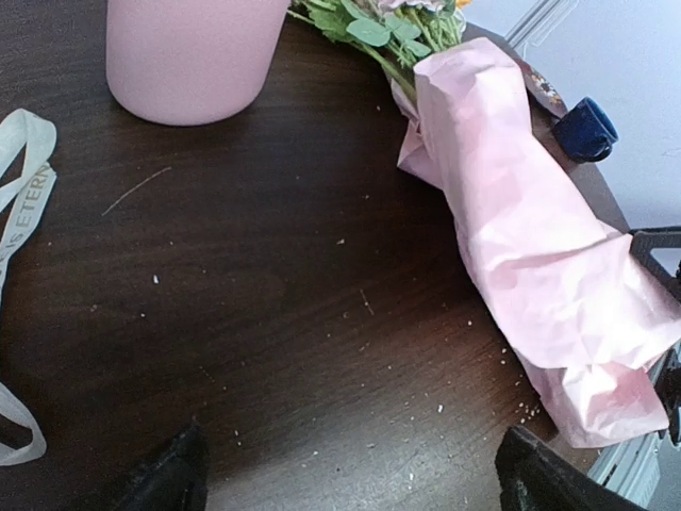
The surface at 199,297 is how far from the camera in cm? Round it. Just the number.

19

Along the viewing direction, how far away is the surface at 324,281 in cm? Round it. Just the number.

22

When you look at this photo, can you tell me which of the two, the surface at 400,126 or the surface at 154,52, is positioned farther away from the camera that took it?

surface at 400,126

